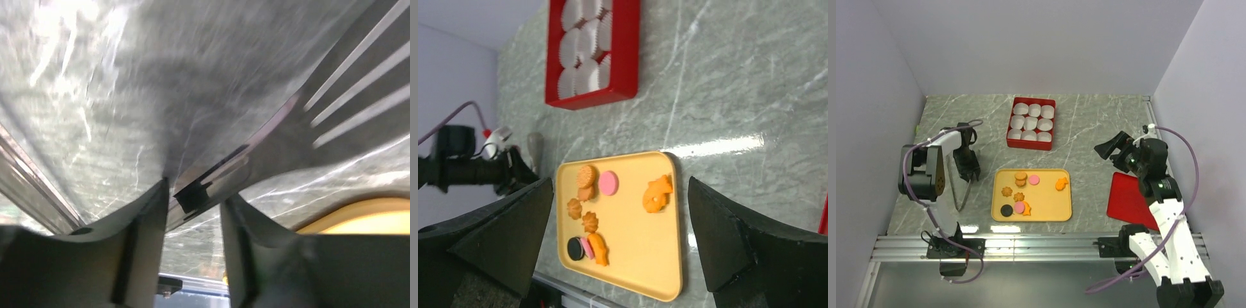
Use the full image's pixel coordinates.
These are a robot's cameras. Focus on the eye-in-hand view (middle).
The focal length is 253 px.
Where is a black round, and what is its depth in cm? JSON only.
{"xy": [575, 248], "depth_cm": 50.7}
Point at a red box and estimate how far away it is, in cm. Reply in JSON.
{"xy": [629, 51], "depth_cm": 41.4}
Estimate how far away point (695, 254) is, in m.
0.347
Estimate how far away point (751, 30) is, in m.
0.311
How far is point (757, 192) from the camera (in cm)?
29.9
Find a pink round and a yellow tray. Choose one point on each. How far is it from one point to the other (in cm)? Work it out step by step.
Pink round: at (608, 184), depth ≈ 45.8 cm
Yellow tray: at (642, 256), depth ≈ 40.6 cm
Difference in the image plane ≈ 12.5 cm
Depth difference = 45.8 − 40.6 = 5.2 cm
Straight-line distance = √(difference in the image plane² + depth difference²) = √(12.5² + 5.2²) = 13.5 cm
